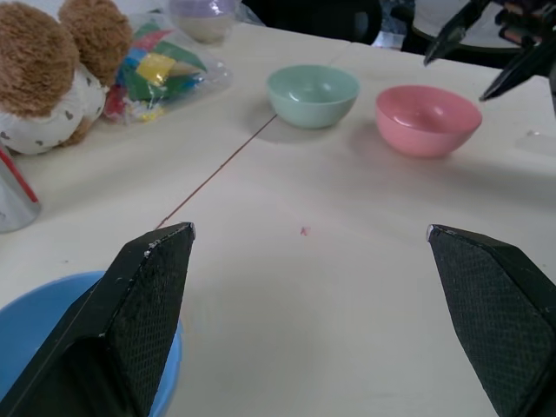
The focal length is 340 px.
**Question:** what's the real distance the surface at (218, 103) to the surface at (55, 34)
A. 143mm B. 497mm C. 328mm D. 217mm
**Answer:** D.

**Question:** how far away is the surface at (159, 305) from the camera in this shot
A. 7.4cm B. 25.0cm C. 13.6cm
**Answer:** A.

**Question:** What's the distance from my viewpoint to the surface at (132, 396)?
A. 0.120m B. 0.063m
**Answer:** B.

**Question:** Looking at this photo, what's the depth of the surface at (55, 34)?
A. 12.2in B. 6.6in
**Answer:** A.

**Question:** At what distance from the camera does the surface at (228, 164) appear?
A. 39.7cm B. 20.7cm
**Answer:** A.

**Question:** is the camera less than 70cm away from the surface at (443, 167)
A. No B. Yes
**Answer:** B.

